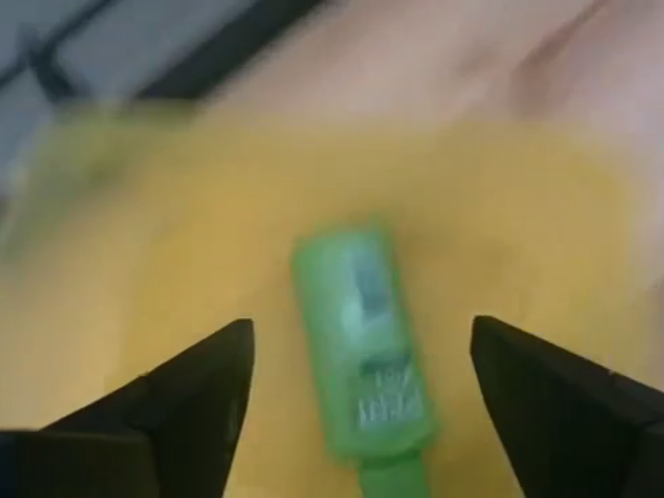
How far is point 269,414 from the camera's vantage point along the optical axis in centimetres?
17.5

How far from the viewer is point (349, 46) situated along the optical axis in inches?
9.05

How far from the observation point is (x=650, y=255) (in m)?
0.173

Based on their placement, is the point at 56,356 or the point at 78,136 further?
the point at 78,136

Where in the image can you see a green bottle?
(370, 352)

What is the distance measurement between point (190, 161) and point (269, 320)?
3.62 inches

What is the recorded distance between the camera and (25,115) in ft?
0.813

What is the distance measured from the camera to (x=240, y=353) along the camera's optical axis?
9.1 cm

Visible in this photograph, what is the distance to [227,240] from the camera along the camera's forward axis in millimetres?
203

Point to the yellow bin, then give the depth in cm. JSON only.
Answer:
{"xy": [132, 263], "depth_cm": 20.7}

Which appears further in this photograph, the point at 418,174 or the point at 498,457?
the point at 418,174

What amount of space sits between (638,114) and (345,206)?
132mm

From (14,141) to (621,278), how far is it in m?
0.303

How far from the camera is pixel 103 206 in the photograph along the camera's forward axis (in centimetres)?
22.1

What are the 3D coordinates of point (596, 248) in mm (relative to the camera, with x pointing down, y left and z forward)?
(0, -105, 177)

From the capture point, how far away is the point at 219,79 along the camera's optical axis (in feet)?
0.771

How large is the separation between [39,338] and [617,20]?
30.5 centimetres

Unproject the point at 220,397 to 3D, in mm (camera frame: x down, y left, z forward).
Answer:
(27, 20, 80)
